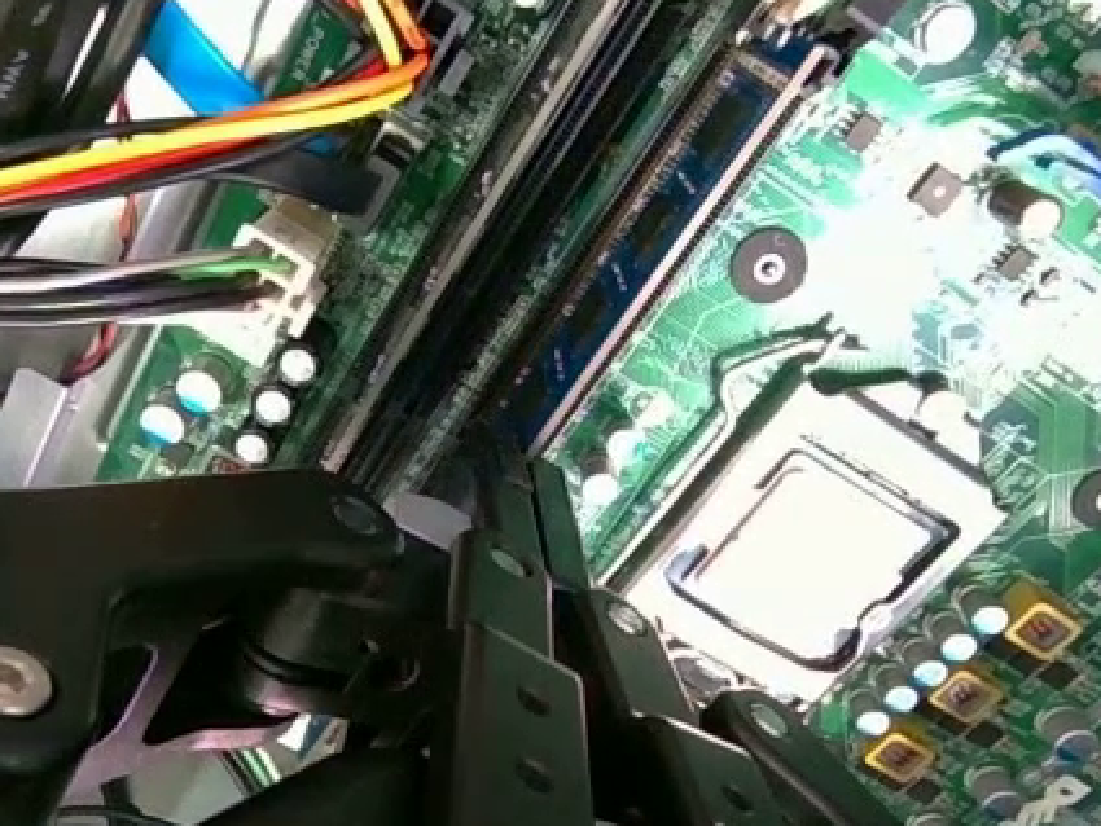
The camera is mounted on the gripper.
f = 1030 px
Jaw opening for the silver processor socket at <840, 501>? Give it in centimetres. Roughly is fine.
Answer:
roughly 6 centimetres
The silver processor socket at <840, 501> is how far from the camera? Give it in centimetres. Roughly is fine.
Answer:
Roughly 18 centimetres from the viewpoint.
